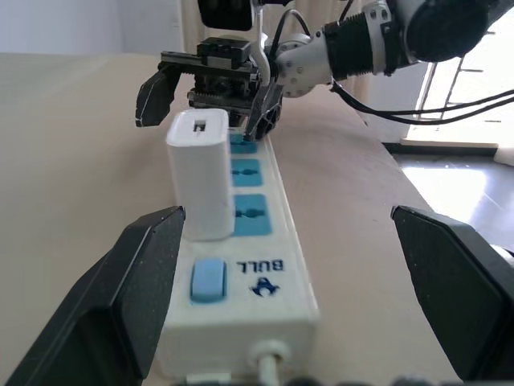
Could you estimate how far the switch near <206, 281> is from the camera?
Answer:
Maybe 117 mm.
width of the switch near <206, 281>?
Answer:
roughly 13 mm
